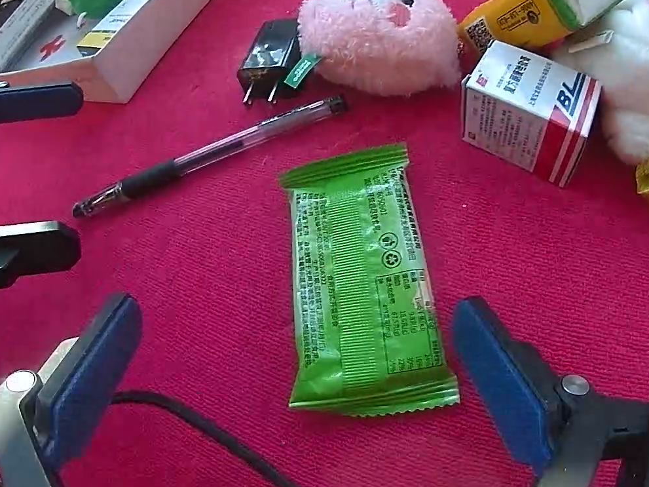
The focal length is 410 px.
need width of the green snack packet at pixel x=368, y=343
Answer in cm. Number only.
4.4
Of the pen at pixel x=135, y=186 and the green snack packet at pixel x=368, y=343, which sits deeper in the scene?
pen
